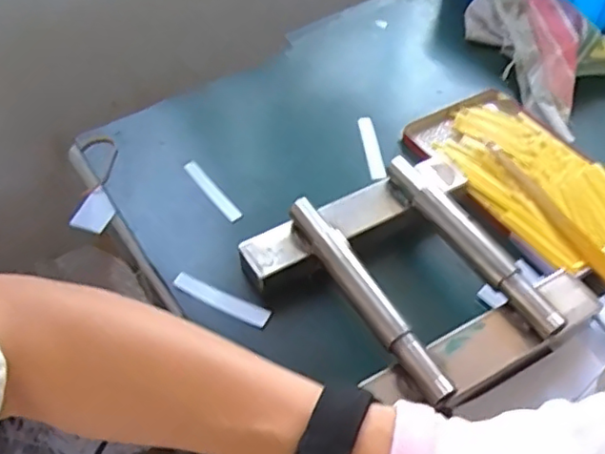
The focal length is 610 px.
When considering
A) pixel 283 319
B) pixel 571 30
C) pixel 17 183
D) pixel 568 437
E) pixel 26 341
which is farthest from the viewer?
pixel 17 183

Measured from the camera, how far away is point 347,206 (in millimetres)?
486

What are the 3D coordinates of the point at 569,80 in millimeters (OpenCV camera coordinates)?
(252, -139, 590)

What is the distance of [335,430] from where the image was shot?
27.2cm

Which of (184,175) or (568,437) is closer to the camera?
(568,437)

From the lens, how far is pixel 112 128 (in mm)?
558

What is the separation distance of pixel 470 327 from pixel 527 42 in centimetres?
34.0

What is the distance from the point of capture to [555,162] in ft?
1.76

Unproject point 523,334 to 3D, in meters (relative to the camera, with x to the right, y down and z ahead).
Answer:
(0.149, 0.072, 0.419)

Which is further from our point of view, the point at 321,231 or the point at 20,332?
the point at 321,231

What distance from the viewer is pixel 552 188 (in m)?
0.52

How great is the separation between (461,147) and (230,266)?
0.23 meters

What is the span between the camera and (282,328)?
1.454 ft

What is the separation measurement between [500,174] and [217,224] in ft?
0.79

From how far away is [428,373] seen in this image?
37.6cm

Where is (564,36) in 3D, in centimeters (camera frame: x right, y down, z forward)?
(24.9, -18.1, 59.2)

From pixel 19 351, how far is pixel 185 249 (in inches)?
8.44

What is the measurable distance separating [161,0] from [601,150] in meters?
0.80

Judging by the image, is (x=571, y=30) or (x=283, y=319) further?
(x=571, y=30)

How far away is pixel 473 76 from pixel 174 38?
2.193 ft

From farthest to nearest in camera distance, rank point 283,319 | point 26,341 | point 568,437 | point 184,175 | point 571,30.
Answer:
point 571,30 → point 184,175 → point 283,319 → point 26,341 → point 568,437

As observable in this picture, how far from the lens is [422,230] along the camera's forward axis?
0.50 m

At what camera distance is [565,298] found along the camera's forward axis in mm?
436
